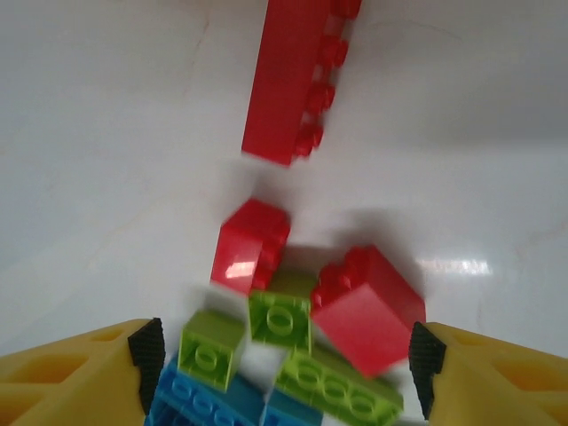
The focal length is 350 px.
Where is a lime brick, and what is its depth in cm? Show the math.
Pixel: (279, 310)
Endpoints: (278, 345), (284, 271)
Span in the image = sqrt((284 - 278)^2 + (345 - 271)^2) = 74 px
True span ≈ 3.6 cm
Distance = focal length * true span / span in the image = 350 * 3.6 / 74 = 17.0 cm
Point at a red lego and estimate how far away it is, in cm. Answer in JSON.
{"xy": [366, 308], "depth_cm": 13.7}
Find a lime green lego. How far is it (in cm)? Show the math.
Pixel: (211, 345)
Endpoints: (198, 379), (222, 314)
Span in the image = sqrt((222 - 198)^2 + (379 - 314)^2) = 69 px
True span ≈ 3.9 cm
Distance = focal length * true span / span in the image = 350 * 3.9 / 69 = 19.8 cm
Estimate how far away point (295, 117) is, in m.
0.12
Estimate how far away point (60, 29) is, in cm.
16.8
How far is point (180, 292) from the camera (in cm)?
21.0
